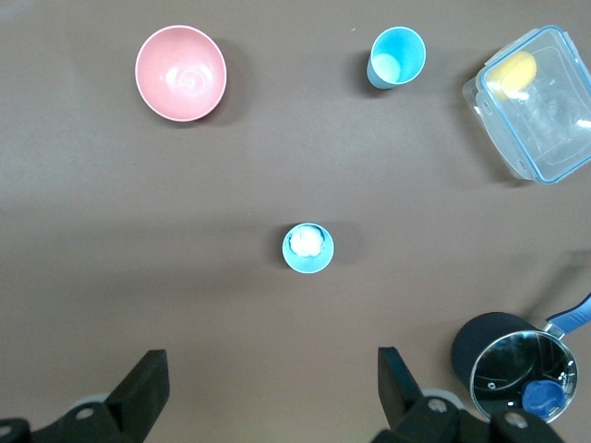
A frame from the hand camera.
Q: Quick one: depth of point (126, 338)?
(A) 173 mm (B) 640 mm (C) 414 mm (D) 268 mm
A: (B) 640 mm
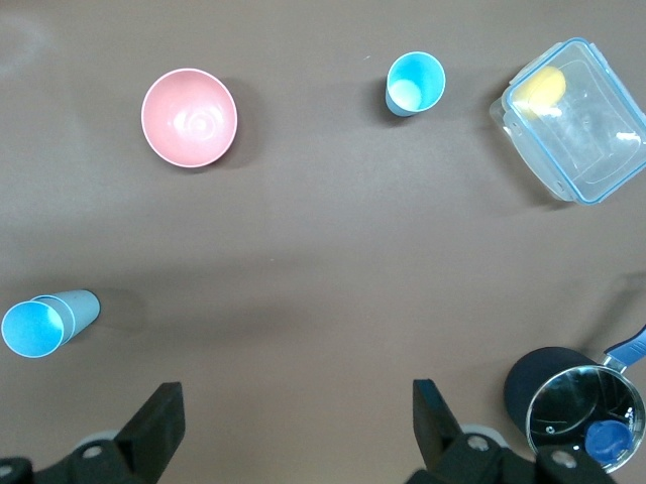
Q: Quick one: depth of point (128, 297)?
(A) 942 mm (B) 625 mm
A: (B) 625 mm
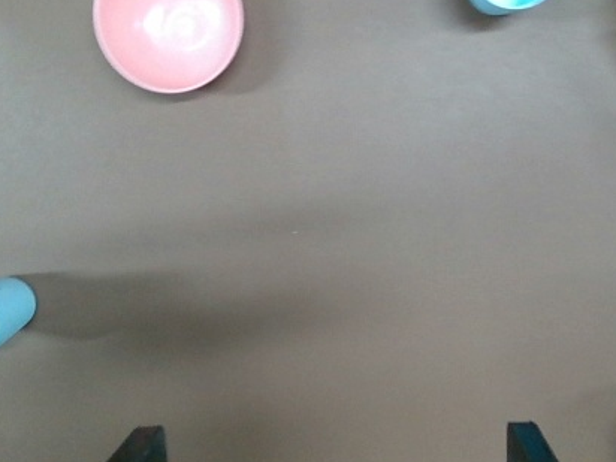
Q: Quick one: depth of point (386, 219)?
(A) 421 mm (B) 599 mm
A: (B) 599 mm
